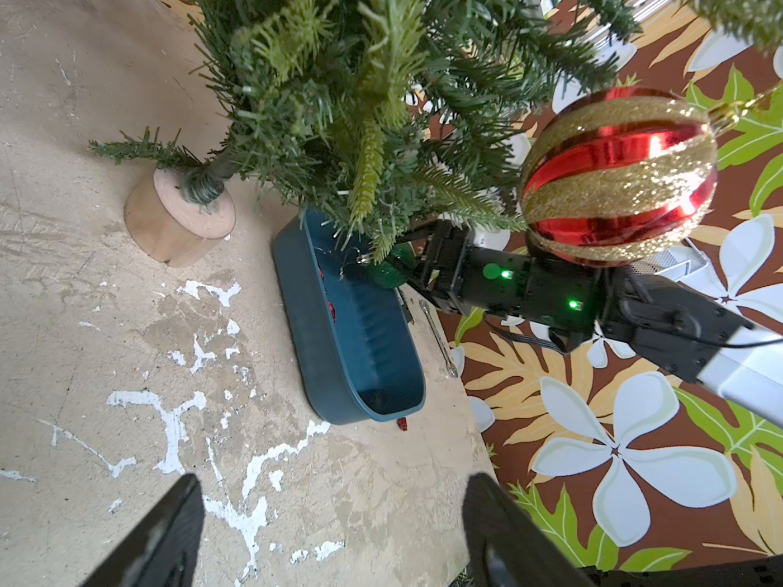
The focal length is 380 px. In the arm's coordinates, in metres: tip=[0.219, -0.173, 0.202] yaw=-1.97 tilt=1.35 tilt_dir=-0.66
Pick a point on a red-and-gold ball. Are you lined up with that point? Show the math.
Red-and-gold ball: pixel (619, 174)
Where the gripper would land, going straight down: (44, 579)
Offset right in the picture ≈ 0.059 m
Offset up in the picture ≈ 0.106 m
Picture right, in the arm's axes = (cos(yaw), sin(yaw)) = (cos(-1.97), sin(-1.97)) = (-0.389, -0.921)
Picture up, in the arm's axes = (-sin(yaw), cos(yaw)) = (0.921, -0.389)
Move = offset right × picture right + offset up × picture up = 0.059 × (-0.389, -0.921) + 0.106 × (0.921, -0.389) = (0.075, -0.096) m
Target = tip + move = (0.219, -0.173) + (0.075, -0.096) = (0.294, -0.269) m
Length of the move = √(0.075² + (-0.096)²) = 0.122 m
Lined up (within 0.02 m)? 0.122 ≥ 0.02, so no
